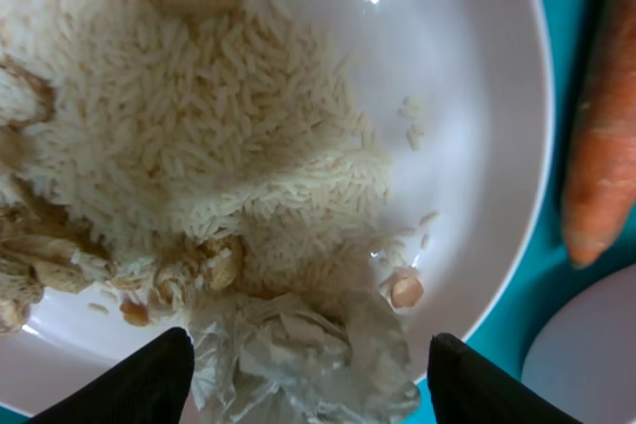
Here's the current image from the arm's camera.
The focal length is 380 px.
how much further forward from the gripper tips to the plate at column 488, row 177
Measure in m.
0.023
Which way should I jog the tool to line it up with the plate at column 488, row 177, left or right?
right
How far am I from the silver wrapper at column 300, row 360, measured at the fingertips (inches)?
0.2
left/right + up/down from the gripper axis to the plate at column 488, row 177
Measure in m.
right by 0.047, up by 0.037
